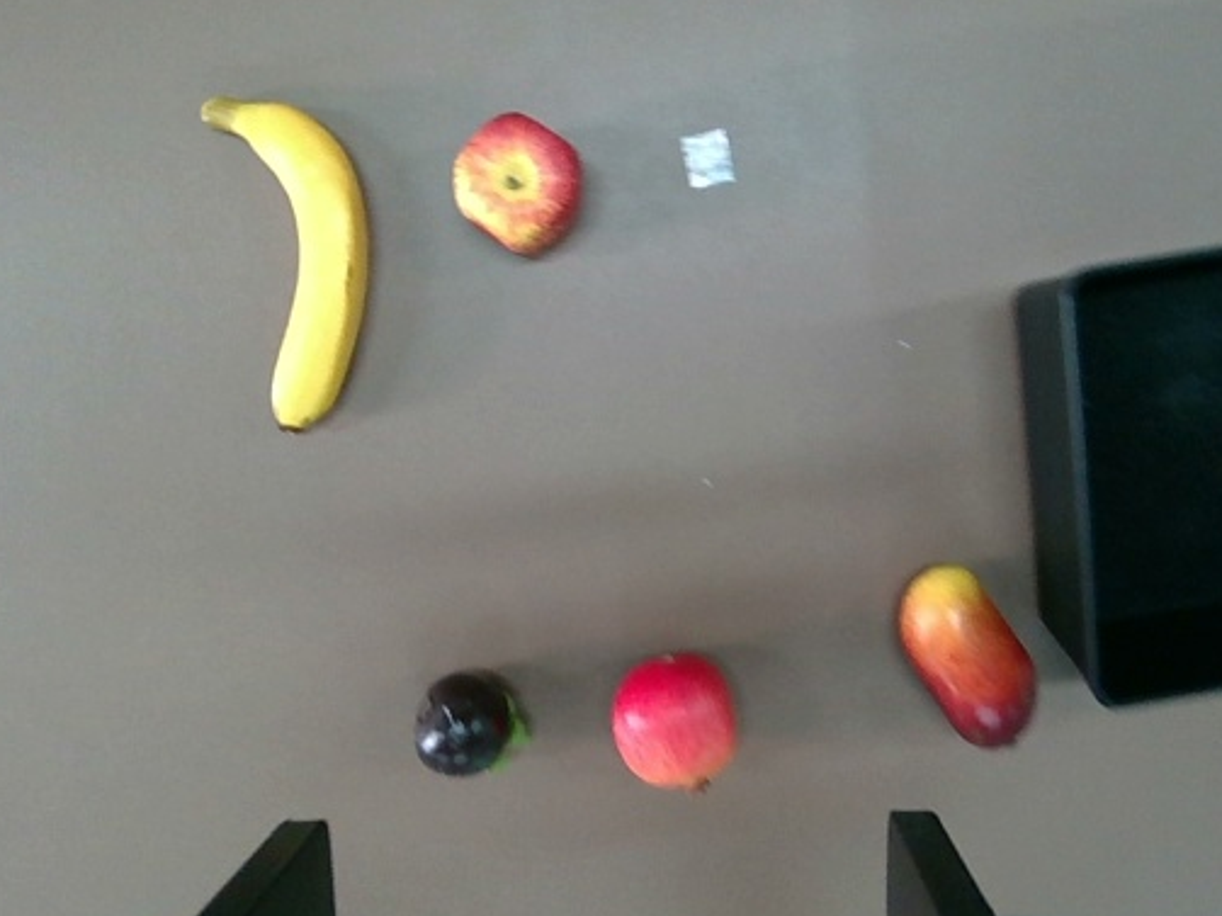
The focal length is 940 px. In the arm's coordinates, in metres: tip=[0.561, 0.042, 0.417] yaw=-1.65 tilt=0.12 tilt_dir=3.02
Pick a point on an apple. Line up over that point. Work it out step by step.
Apple: pixel (513, 168)
Where the gripper would land: (661, 439)
Gap right in the image ≈ -0.072 m
Gap up in the image ≈ 0.155 m
Image right, in the arm's axes = (cos(yaw), sin(yaw)) = (cos(-1.65), sin(-1.65)) = (-0.079, -0.997)
Image up, in the arm's axes = (-sin(yaw), cos(yaw)) = (0.997, -0.079)
Move = gap right × image right + gap up × image up = -0.072 × (-0.079, -0.997) + 0.155 × (0.997, -0.079) = (0.160, 0.060) m
New position = tip + move = (0.561, 0.042) + (0.160, 0.060) = (0.721, 0.102) m
Length of the move = √(0.160² + 0.060²) = 0.171 m
Lined up already (within 0.02 m)? 0.171 ≥ 0.02, so no
